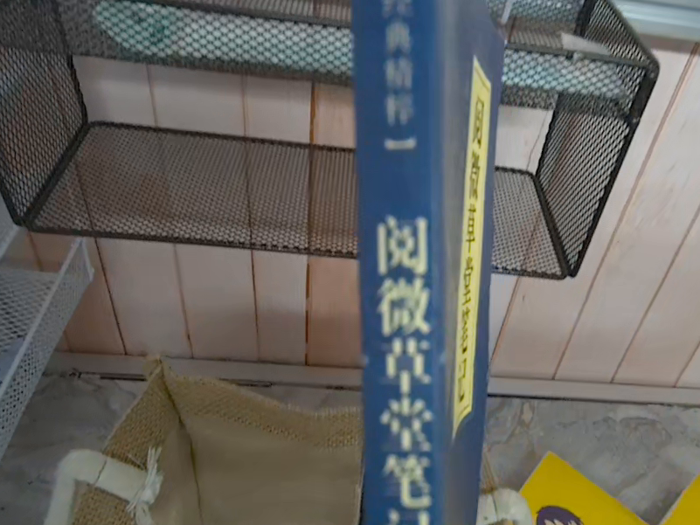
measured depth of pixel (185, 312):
59.0 cm.
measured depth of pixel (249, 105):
46.2 cm.
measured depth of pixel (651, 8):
38.6 cm.
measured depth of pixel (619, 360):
61.4 cm.
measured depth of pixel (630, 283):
55.3 cm.
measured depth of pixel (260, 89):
45.5 cm.
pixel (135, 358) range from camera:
61.5 cm.
